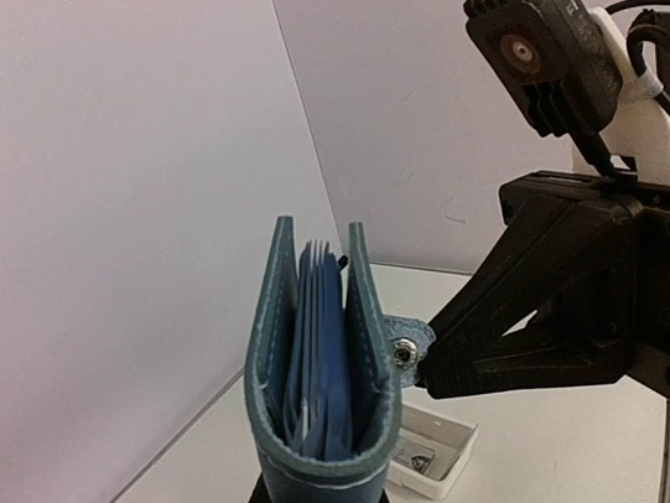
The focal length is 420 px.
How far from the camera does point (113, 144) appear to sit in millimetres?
548

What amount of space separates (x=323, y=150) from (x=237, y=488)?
2.326ft

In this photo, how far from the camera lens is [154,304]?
0.628m

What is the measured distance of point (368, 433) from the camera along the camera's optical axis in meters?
0.057

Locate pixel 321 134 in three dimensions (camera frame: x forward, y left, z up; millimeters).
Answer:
(919, 29, 260)

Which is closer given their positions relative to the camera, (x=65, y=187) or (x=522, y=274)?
(x=522, y=274)

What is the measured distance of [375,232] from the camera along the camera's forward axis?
981mm

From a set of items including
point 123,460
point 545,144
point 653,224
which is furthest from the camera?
point 545,144

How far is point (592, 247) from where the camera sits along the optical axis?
113 millimetres

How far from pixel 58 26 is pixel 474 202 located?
30.91 inches

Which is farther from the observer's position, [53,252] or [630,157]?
[53,252]

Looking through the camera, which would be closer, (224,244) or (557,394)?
(557,394)

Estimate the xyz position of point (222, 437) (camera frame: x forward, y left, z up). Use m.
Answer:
(0.630, 0.182, -0.305)

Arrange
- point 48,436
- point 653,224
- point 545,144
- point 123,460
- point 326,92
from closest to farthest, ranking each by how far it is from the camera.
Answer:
point 653,224 → point 48,436 → point 123,460 → point 545,144 → point 326,92

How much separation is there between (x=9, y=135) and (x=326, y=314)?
0.558 meters

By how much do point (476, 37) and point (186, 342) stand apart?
680mm

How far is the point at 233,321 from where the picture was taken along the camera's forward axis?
776mm

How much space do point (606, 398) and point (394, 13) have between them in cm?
72.6

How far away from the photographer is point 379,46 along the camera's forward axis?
734 millimetres

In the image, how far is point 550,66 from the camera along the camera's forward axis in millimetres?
103

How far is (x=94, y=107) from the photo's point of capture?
51.6 cm

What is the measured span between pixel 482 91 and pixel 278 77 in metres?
0.412

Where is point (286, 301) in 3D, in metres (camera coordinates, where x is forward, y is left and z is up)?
(0.087, 0.010, -0.010)
